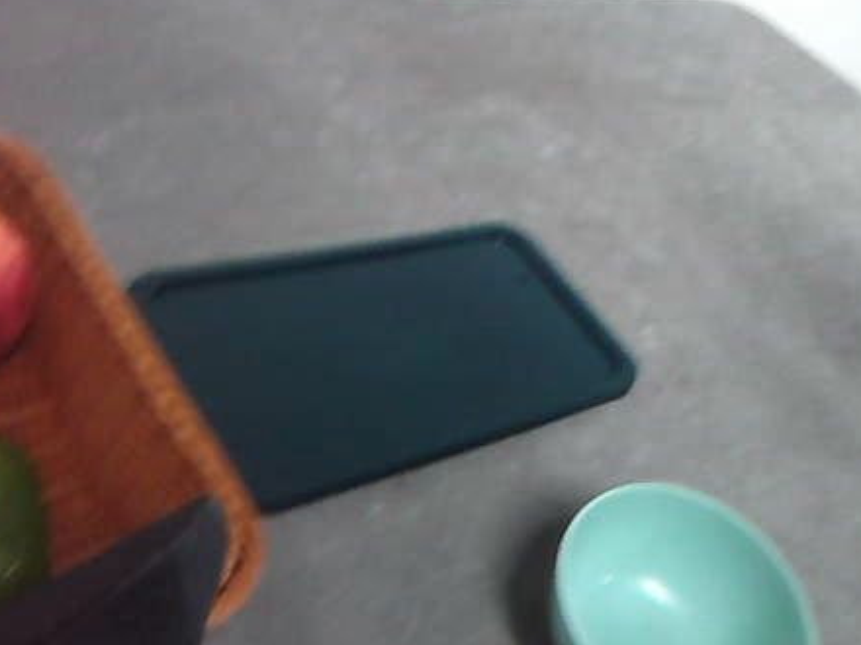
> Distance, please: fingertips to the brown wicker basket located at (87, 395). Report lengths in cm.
33.8 centimetres
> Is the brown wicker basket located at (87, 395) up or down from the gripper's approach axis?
down
